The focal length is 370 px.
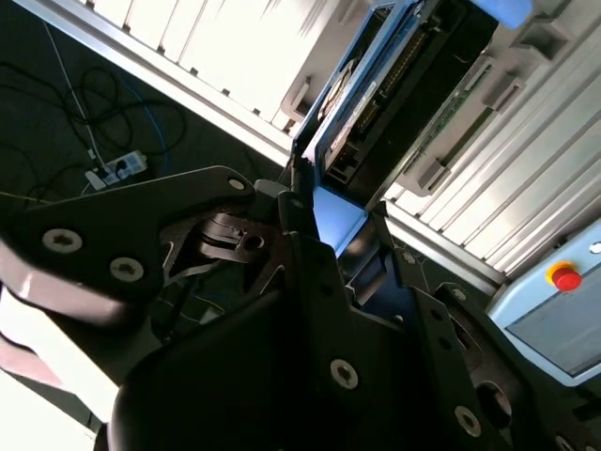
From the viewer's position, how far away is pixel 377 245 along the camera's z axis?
0.413 ft

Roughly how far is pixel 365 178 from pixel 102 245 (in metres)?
0.091

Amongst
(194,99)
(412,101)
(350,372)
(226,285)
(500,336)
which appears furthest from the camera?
(226,285)

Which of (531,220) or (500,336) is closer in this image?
(500,336)

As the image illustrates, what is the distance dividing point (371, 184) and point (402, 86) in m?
0.035

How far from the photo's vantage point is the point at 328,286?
0.084m

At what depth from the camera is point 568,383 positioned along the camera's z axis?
56.2cm

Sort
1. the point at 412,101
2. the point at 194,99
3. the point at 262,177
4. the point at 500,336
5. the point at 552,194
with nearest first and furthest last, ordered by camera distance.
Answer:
the point at 500,336 < the point at 412,101 < the point at 194,99 < the point at 552,194 < the point at 262,177

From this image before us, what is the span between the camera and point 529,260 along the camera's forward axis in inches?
19.52

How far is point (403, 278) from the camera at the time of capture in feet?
0.358

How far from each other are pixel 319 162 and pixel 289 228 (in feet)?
0.171

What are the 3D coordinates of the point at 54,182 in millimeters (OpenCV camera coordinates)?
(-905, -152, 1364)

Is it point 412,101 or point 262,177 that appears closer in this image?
point 412,101

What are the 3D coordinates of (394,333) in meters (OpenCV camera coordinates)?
(0.023, 0.027, 0.091)

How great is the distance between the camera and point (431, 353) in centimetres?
8.1

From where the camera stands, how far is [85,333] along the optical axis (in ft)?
0.211

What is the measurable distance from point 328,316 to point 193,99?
0.394 meters

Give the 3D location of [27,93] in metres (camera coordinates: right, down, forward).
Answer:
(-0.900, -0.432, 1.219)

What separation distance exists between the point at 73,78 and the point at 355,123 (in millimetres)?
1366

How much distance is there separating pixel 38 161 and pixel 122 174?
12.77 inches

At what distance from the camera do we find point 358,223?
0.443 ft

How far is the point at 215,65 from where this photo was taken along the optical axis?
39.7cm
